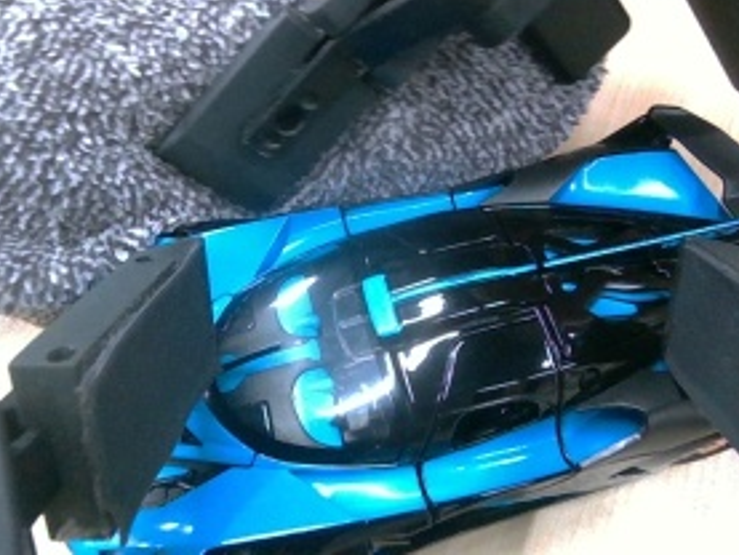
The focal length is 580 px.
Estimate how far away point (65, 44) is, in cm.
10.0
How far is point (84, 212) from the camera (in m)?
0.105
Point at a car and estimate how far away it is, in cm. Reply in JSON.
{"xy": [444, 390], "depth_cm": 9.3}
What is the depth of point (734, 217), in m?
0.119
